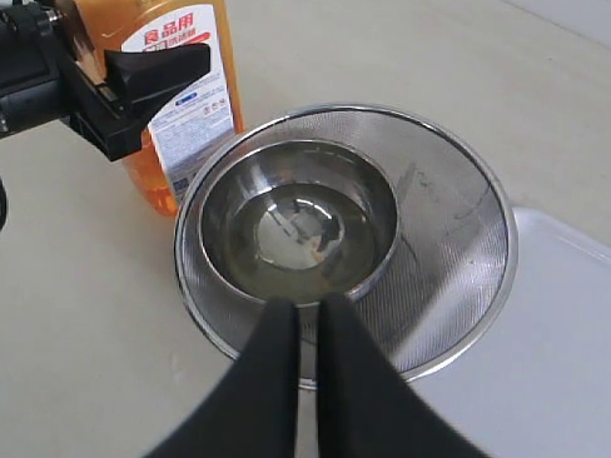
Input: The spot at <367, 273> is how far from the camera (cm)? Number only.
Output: 40.8
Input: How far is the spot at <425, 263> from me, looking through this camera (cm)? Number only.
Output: 46.0
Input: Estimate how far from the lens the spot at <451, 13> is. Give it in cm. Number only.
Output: 62.8
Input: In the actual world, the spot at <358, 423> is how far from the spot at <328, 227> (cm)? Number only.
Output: 36.1
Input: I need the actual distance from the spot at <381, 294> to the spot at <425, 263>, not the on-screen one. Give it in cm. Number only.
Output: 4.2
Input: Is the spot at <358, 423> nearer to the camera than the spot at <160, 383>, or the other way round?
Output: spot at <358, 423>
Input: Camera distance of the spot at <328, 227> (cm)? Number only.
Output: 43.6
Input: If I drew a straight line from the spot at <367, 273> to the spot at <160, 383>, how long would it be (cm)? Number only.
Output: 15.5
